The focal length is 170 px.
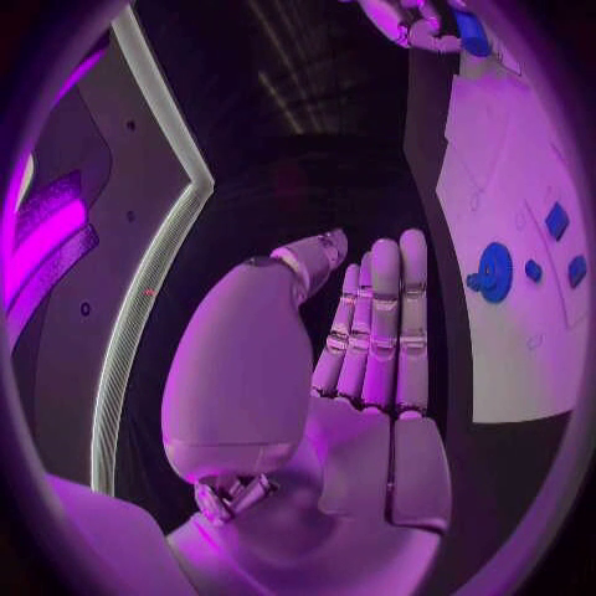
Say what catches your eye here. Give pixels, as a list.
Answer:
- board (496, 163)

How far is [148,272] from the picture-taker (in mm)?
967

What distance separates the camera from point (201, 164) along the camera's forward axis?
4.648ft

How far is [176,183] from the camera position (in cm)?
122.9

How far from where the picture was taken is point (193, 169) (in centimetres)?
134.6
